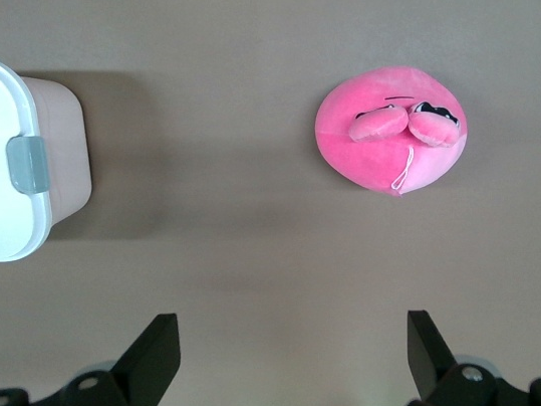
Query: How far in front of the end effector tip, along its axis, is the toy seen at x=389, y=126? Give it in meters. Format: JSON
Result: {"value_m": 0.229}
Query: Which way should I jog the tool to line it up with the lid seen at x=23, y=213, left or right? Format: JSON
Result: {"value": "left"}
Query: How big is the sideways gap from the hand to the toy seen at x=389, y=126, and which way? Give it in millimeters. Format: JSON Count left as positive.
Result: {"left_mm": -82}
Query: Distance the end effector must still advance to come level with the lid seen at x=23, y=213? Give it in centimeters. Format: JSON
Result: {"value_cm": 27.7}
